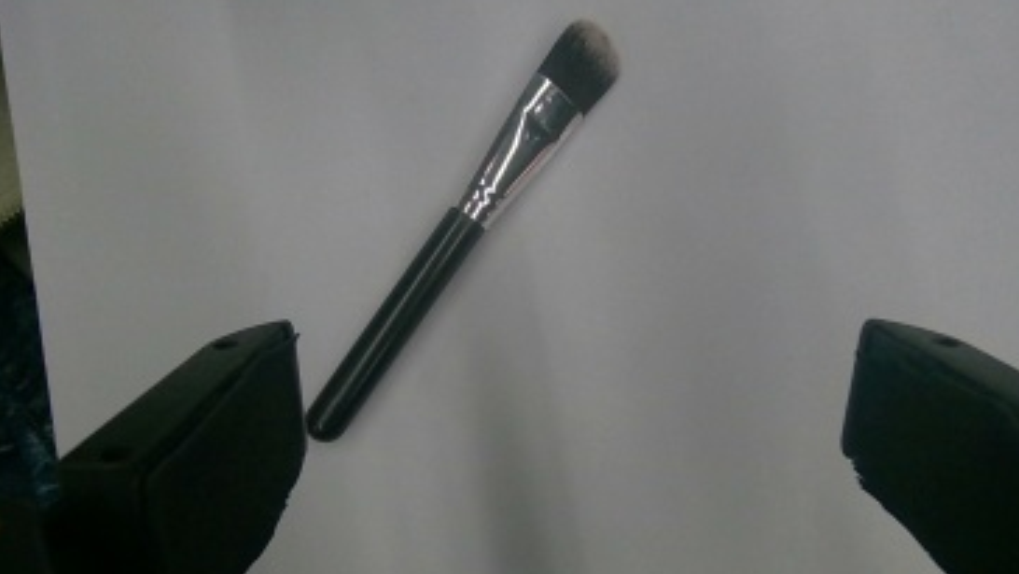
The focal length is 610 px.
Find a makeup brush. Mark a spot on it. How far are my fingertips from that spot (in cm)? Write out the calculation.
Where the fingertips would meet: at (565, 340), depth ≈ 11.2 cm
Makeup brush: at (572, 77), depth ≈ 17.6 cm
Forward = object depth − fingertip depth = 17.6 − 11.2 = 6.4 cm
Right of the fingertips ≈ 0.7 cm
Down from the fingertips ≈ -7.2 cm
Distance = √(forward² + right² + down²) = √(6.4² + 0.7² + (-7.2)²) = 9.7 cm
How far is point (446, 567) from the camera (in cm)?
17.5
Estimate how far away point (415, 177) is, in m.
0.180
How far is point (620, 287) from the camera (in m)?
0.181
